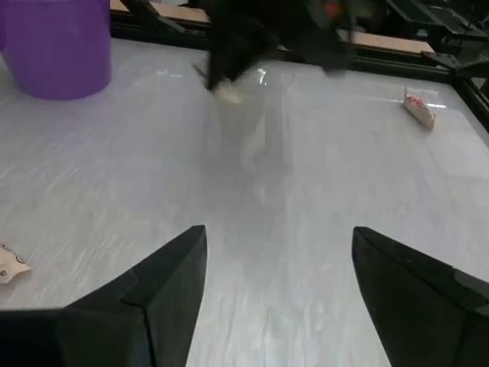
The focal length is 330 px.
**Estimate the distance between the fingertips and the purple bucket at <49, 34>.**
Around 34.7 centimetres to the purple bucket at <49, 34>.

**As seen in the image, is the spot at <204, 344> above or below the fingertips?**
The spot at <204, 344> appears below the fingertips in the image.

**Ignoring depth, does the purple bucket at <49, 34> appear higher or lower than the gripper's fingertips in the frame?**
In the frame, the purple bucket at <49, 34> appears higher than the gripper's fingertips.

